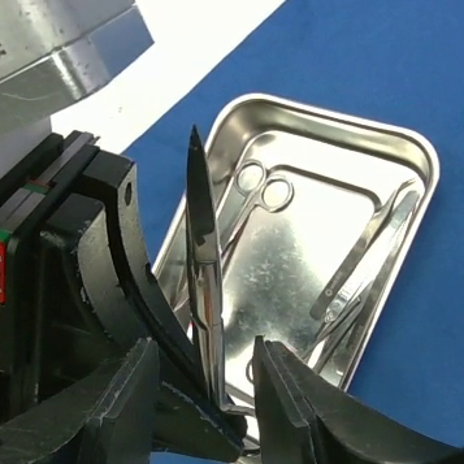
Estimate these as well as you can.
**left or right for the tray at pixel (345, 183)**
right

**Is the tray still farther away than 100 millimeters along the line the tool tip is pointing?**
Yep

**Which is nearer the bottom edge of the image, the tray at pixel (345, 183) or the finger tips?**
The finger tips

